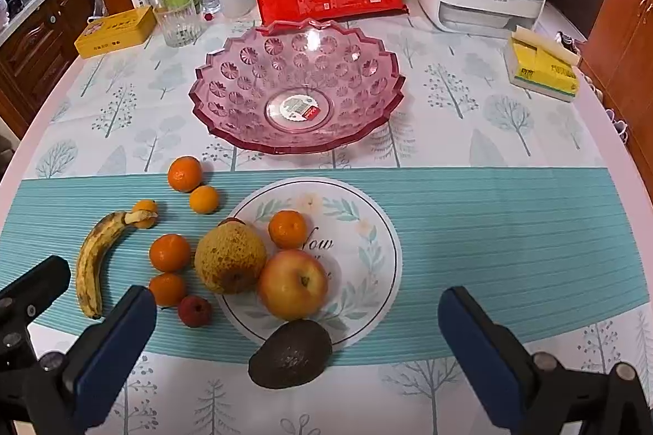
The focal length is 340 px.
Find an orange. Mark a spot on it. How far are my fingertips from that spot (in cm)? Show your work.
Where the fingertips would meet: pixel (300, 282), depth ≈ 12.9 cm
Orange: pixel (288, 229), depth ≈ 33.8 cm
Forward = object depth - fingertip depth = 33.8 - 12.9 = 20.9 cm
Right of the fingertips ≈ -1.0 cm
Down from the fingertips ≈ 0.4 cm
Distance = √(forward² + right² + down²) = √(20.9² + (-1.0)² + 0.4²) = 20.9 cm
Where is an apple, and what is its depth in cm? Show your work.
Location: (291, 289)
Edge pixels: (265, 306), (320, 263)
Size in pixels = √((320 - 265)² + (306 - 263)²) = 70 px
Physical size ≈ 6.2 cm
Depth = focal length × physical size / size in pixels = 340 × 6.2 / 70 = 30.1 cm
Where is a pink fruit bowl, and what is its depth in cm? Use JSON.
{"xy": [310, 87], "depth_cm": 49.3}
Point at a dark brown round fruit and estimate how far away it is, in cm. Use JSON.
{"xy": [195, 312], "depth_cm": 30.0}
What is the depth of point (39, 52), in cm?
115.1
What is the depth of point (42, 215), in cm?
40.7
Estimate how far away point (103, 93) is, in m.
0.546
